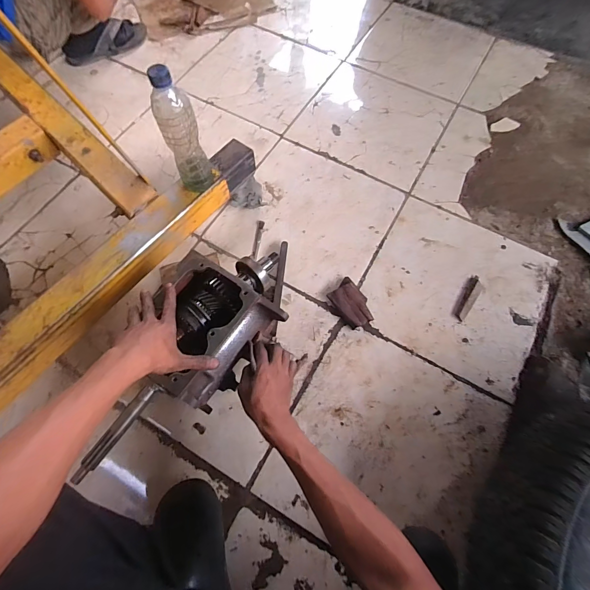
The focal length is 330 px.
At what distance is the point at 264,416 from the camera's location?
50.0cm

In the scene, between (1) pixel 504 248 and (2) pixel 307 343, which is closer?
(2) pixel 307 343

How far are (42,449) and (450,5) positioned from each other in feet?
5.615

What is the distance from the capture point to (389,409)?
0.686 meters

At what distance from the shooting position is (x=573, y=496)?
1.485 feet

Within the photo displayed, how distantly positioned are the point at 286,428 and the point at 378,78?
1085 millimetres

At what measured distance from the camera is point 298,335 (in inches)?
29.18

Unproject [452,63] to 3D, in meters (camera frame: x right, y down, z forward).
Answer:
(0.530, -0.777, 1.119)

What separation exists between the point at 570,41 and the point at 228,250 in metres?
1.336

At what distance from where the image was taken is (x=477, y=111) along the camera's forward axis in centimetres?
102.2

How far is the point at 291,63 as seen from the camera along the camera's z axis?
1.077 metres

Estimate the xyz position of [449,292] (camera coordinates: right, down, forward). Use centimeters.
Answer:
(35.8, -0.6, 77.4)

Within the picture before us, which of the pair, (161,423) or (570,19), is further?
(570,19)

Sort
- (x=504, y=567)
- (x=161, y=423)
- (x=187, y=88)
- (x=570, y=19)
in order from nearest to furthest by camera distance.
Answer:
(x=504, y=567), (x=161, y=423), (x=187, y=88), (x=570, y=19)

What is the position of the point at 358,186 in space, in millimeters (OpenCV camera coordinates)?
(172, -292, 899)

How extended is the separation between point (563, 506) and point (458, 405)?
0.822 ft

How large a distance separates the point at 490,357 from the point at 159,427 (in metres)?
0.713

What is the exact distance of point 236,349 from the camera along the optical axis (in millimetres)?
555

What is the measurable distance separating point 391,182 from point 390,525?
2.590 feet

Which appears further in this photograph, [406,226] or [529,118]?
[529,118]

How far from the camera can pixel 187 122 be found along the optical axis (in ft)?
1.811

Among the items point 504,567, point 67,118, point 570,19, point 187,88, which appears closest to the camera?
point 504,567

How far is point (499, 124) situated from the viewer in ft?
3.241
